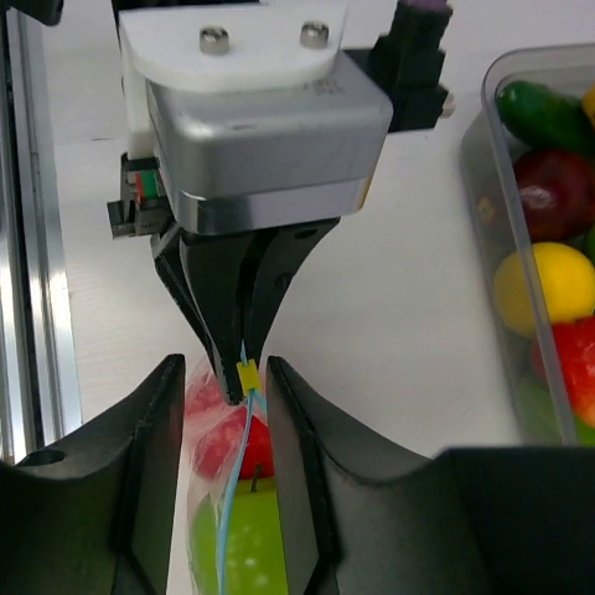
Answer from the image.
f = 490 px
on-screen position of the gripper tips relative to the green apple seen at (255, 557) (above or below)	above
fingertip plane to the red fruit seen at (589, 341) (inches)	4.5
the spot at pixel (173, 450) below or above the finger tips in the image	below
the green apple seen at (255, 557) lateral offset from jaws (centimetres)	1.5 right
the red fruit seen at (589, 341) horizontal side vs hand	right
